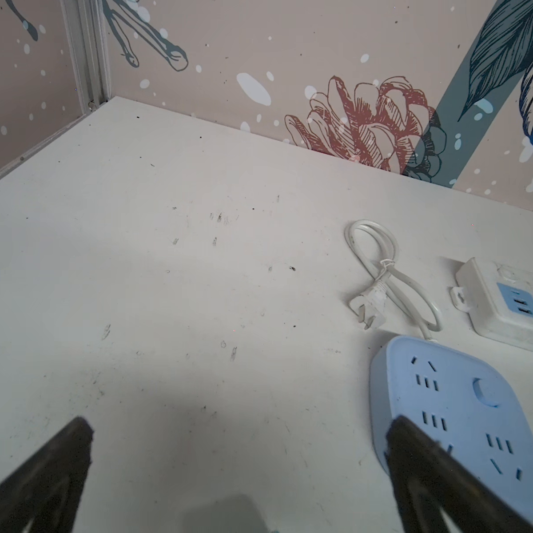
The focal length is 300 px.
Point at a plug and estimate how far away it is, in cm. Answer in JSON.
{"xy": [367, 304], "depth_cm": 26.9}
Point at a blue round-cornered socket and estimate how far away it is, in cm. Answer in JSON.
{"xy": [432, 383], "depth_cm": 21.2}
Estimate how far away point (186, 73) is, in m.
0.49
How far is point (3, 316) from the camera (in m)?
0.23
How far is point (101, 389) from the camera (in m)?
0.20
